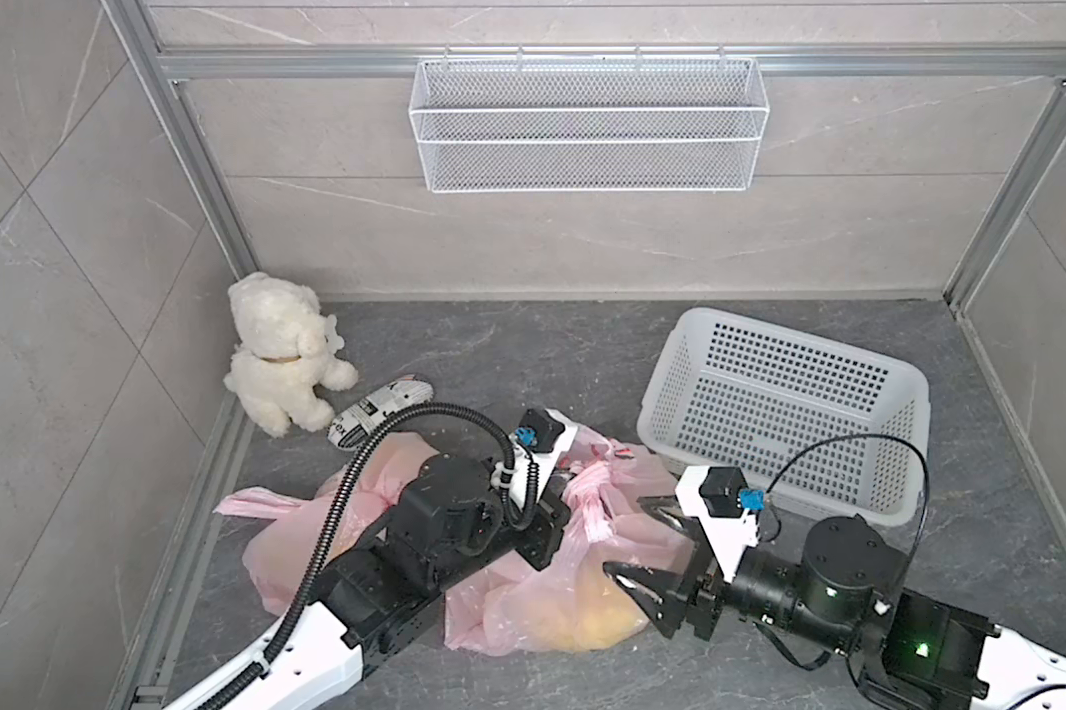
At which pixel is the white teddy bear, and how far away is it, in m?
(283, 367), 0.997 m
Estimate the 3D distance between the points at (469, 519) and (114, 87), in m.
0.72
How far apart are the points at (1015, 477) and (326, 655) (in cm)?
94.4
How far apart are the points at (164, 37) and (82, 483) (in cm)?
56.1
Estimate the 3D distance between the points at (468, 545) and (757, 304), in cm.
78.1
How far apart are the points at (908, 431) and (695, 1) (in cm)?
61.3
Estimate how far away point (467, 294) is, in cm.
126.2
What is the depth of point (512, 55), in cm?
91.7
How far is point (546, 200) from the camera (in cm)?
112.2
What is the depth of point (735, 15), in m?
0.91
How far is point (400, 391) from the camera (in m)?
1.06
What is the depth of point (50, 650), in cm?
79.2
